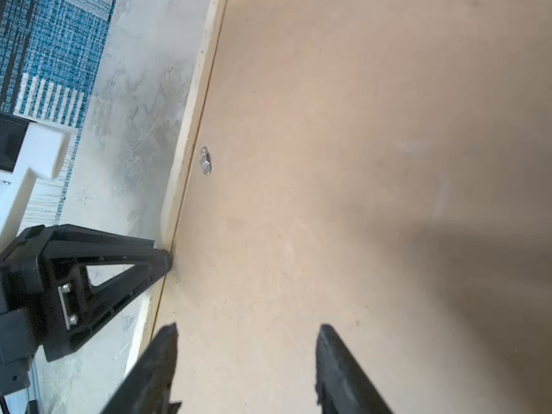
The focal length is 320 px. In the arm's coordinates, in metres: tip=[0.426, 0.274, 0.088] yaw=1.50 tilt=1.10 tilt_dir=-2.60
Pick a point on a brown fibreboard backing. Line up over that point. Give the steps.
Brown fibreboard backing: pixel (450, 196)
Spot straight below the gripper: (360, 326)
Offset right in the picture ≈ 0.045 m
Offset up in the picture ≈ 0.045 m
Picture right, in the arm's axes = (cos(yaw), sin(yaw)) = (cos(1.50), sin(1.50)) = (0.071, 0.997)
Picture up, in the arm's axes = (-sin(yaw), cos(yaw)) = (-0.997, 0.071)
Move = offset right * picture right + offset up * picture up = 0.045 * (0.071, 0.997) + 0.045 * (-0.997, 0.071) = (-0.042, 0.048) m
New position = tip + move = (0.426, 0.274) + (-0.042, 0.048) = (0.384, 0.322) m
Distance to move = sqrt((-0.042)^2 + 0.048^2) = 0.064 m
Lined up before moving (within 0.02 m)? 0.064 >= 0.02, so no
